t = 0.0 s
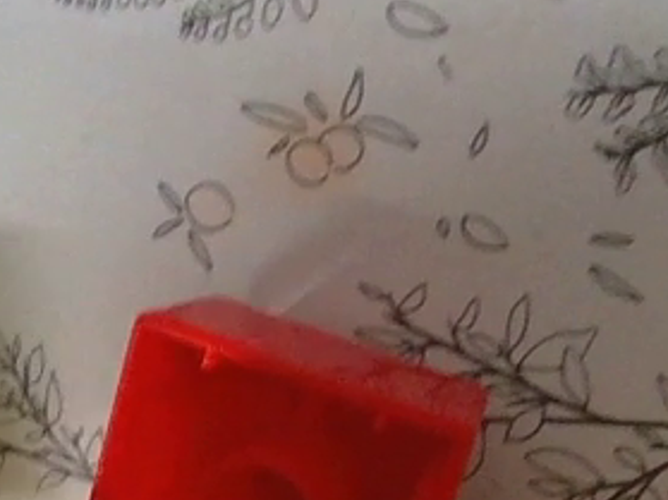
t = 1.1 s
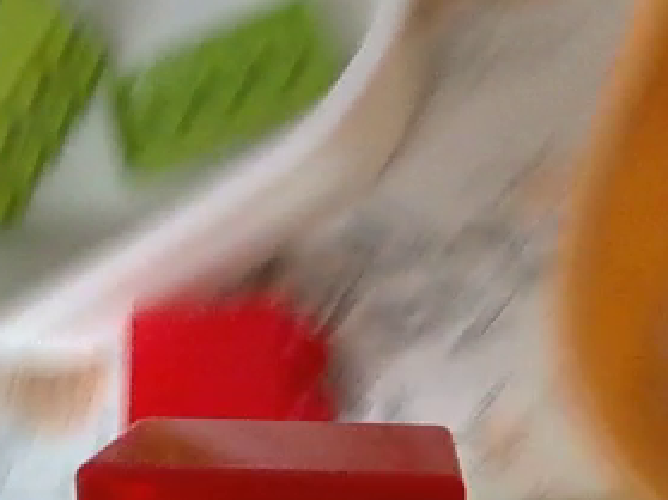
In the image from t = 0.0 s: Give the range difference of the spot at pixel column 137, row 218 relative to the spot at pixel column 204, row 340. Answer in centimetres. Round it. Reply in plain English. The spot at pixel column 137, row 218 is 3 centimeters farther back.
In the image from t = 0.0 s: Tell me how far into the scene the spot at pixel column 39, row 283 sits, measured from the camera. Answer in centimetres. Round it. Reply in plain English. Roughly 11 centimeters.
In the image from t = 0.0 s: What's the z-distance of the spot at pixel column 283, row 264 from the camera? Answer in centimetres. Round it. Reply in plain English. 10 centimeters or so.
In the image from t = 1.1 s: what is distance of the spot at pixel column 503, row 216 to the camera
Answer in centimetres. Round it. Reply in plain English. Looks like 23 centimeters.
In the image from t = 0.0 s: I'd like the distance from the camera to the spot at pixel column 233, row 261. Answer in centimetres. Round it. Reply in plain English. It's roughly 11 centimeters from the lens.
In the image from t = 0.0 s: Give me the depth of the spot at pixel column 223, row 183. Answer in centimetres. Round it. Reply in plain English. Looks like 11 centimeters.
